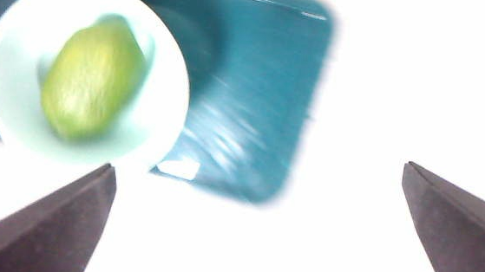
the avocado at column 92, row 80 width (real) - 4.9 cm
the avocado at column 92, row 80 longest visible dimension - 7.9 cm
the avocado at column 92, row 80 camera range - 23.3 cm
